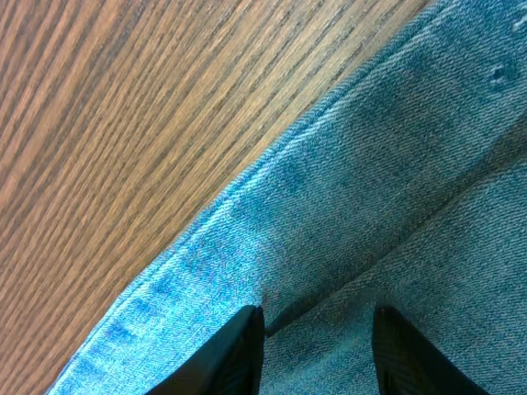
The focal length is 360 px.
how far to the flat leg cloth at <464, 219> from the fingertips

Around 47 mm

